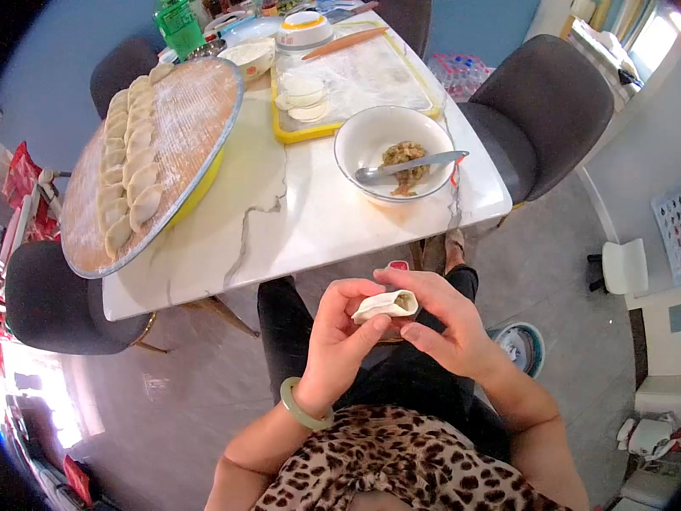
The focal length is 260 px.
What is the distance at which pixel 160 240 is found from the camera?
37.1cm

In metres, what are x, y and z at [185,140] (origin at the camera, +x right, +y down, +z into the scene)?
(-0.193, -0.140, 0.258)

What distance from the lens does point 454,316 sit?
210 millimetres

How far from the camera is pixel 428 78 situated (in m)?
0.433

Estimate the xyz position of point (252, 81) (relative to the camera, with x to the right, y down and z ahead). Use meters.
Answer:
(-0.198, -0.376, 0.454)

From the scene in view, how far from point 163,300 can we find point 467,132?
0.593 m

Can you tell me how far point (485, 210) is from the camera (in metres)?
0.357

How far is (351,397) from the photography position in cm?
51.4

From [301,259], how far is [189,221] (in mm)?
210

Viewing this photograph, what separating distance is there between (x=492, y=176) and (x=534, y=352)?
766 millimetres

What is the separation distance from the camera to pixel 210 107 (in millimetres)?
270

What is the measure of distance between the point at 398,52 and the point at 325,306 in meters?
0.577

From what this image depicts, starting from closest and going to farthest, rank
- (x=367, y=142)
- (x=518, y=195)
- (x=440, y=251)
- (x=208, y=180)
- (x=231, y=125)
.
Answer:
(x=231, y=125) → (x=367, y=142) → (x=208, y=180) → (x=518, y=195) → (x=440, y=251)

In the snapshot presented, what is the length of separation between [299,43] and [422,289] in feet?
1.908

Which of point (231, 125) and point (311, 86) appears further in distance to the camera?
point (311, 86)

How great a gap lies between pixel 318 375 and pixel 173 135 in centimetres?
33.5

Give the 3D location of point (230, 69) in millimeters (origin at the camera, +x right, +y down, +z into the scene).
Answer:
(-171, -278, 295)

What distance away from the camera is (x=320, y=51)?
452 mm

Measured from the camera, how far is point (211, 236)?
0.370 meters

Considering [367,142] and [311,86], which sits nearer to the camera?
[367,142]

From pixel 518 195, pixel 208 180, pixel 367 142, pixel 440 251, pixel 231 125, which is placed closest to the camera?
pixel 231 125

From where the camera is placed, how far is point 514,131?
0.657 m
